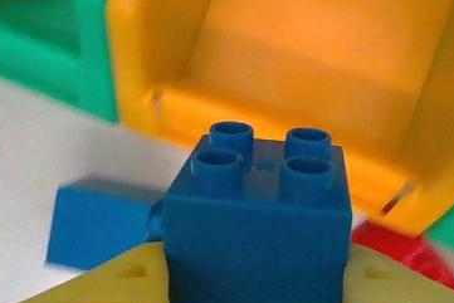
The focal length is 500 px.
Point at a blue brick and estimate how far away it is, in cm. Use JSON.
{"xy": [258, 215], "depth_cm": 8.2}
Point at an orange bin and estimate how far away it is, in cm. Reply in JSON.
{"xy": [390, 20], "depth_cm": 20.9}
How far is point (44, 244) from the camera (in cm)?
22.7
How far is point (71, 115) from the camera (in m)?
0.226
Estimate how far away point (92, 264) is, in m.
0.192
